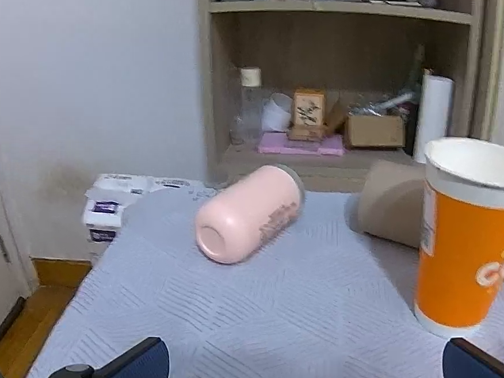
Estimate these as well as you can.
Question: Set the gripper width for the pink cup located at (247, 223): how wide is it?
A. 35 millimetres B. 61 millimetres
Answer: B

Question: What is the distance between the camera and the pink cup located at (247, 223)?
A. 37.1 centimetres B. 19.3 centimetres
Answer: A

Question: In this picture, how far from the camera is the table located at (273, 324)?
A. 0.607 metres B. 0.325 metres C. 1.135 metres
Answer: B

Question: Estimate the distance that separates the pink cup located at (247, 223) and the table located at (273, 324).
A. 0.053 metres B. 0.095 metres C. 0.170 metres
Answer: B

